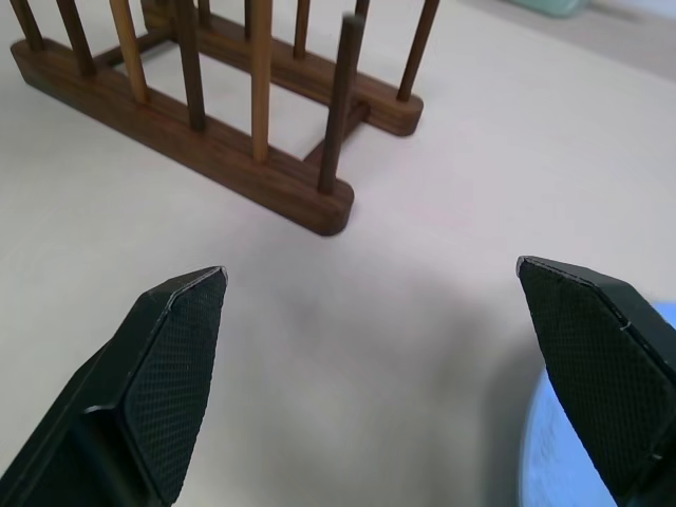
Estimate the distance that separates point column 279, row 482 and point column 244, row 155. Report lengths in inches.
approx. 5.5 inches
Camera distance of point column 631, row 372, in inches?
approx. 2.5 inches
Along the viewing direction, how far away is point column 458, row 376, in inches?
approx. 6.1 inches
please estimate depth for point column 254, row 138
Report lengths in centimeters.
approx. 18.8 centimeters
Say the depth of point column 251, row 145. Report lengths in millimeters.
approx. 203 millimeters
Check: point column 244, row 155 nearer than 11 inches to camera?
yes
